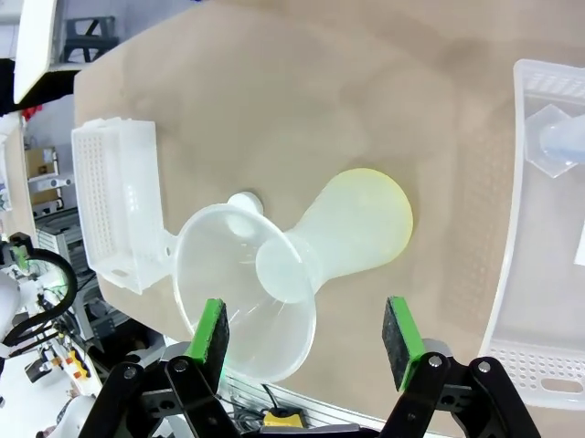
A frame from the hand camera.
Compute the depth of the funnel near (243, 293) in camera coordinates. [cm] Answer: about 21.6cm
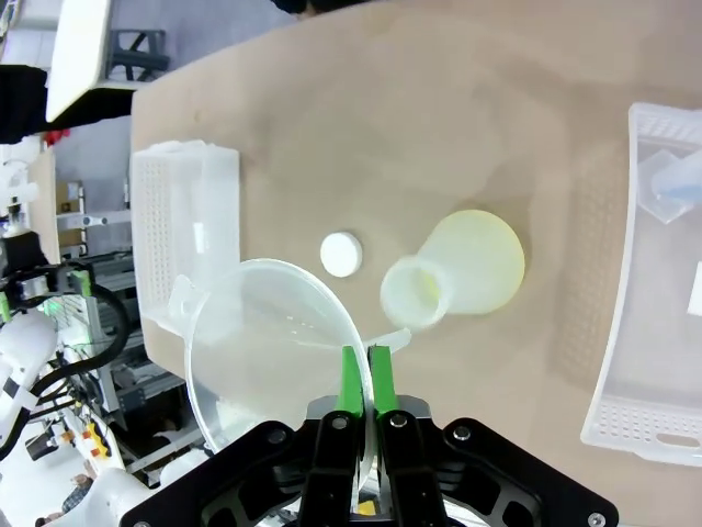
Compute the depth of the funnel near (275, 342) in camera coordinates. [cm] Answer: about 18.8cm
